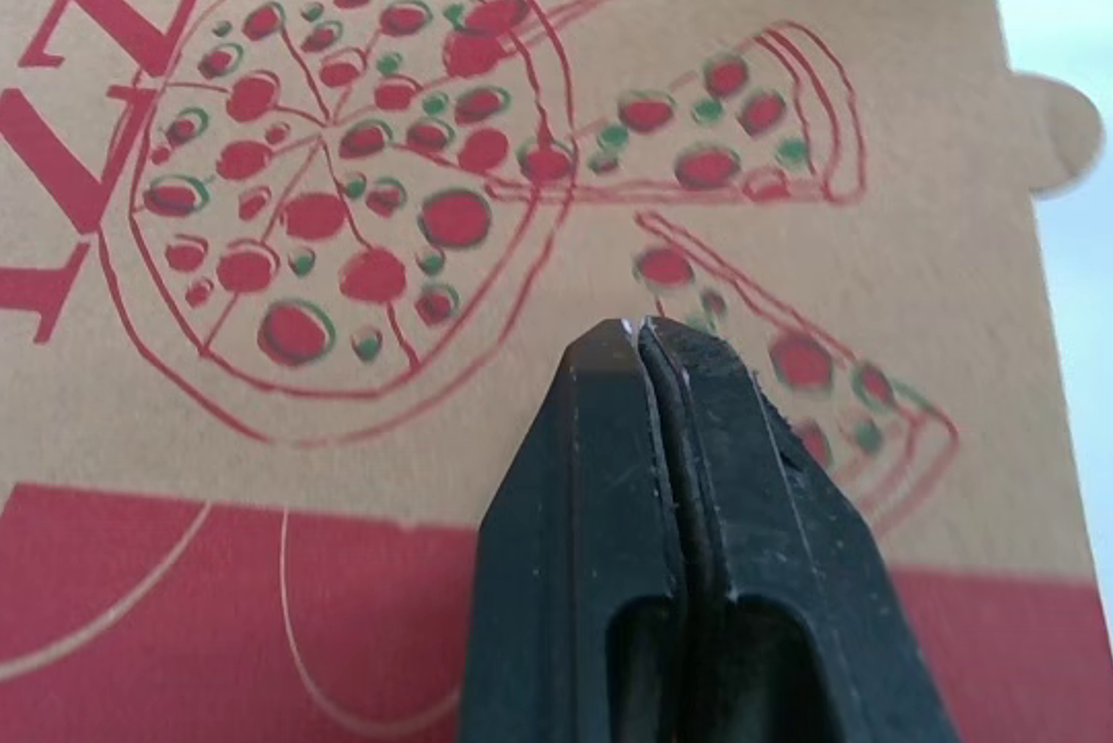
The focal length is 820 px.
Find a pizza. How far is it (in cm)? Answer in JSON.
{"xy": [867, 427], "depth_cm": 9.5}
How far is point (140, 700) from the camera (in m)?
0.093
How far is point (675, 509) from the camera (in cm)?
6.7
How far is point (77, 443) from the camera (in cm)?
11.0
